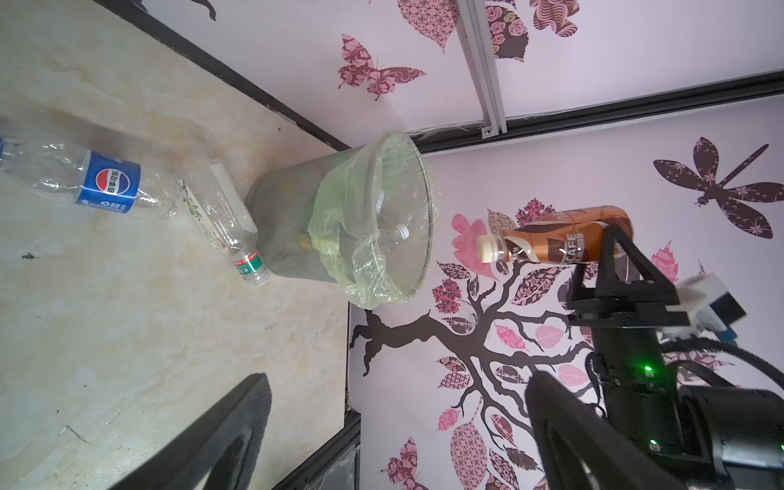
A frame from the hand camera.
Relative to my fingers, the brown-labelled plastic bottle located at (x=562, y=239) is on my right.
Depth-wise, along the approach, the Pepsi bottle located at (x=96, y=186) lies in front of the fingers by 22 cm.
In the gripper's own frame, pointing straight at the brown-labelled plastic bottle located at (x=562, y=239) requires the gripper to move down.
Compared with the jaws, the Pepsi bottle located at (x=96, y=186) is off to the left.
